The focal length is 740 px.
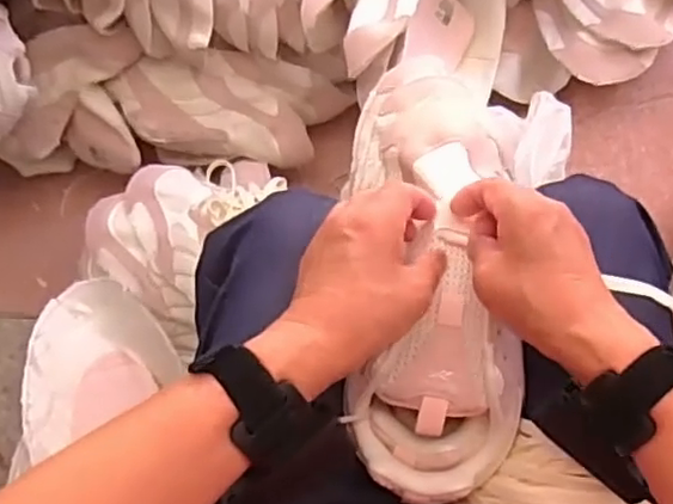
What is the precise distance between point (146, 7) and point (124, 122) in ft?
0.472

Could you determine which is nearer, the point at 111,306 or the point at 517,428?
the point at 517,428

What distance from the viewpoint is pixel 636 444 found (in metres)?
0.316

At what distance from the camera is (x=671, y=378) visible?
313 millimetres

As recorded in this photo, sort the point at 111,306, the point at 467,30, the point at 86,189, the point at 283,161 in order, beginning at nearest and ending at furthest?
the point at 111,306, the point at 467,30, the point at 283,161, the point at 86,189

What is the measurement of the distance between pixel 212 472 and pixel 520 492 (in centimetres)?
19.3

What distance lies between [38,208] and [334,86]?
393 millimetres

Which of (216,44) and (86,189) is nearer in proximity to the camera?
(216,44)

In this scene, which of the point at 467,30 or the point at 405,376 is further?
the point at 467,30

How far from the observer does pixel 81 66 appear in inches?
32.11

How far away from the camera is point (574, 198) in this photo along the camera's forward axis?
0.470 m

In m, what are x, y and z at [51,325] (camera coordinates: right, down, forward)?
(-0.259, 0.069, 0.719)

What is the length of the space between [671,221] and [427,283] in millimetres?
579

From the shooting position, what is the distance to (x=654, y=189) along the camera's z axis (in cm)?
85.0

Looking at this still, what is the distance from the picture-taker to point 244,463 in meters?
0.334

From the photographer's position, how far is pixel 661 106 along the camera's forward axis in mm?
869

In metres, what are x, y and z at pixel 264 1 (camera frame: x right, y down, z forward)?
(-0.070, -0.253, 0.772)

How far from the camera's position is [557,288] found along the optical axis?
346mm

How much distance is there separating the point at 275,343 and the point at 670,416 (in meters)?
0.181

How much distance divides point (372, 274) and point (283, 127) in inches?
19.50

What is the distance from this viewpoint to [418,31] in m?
0.738

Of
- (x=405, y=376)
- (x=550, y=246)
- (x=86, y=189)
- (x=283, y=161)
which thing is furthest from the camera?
(x=86, y=189)

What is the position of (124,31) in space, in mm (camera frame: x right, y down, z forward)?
(-213, -225, 799)
